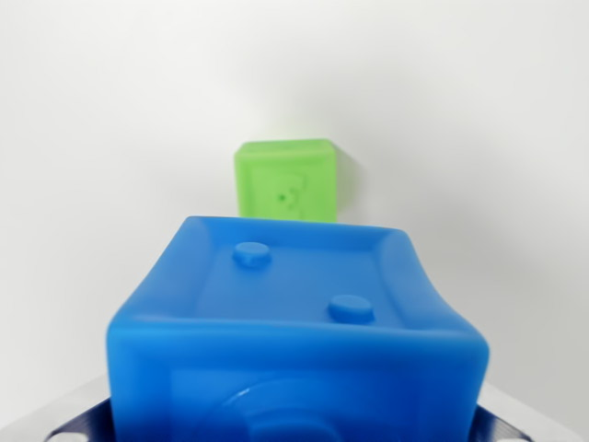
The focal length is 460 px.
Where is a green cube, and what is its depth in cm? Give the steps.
Location: (284, 180)
Edges: (236, 178), (336, 181)
Span in pixels = sqrt((336 - 236)**2 + (181 - 178)**2) = 100 px
True span ~ 5.4 cm
Depth = focal length * true span / span in pixels = 460 * 5.4 / 100 = 24.8 cm
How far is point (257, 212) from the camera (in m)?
0.260
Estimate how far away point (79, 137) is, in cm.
29.5
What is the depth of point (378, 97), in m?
0.289
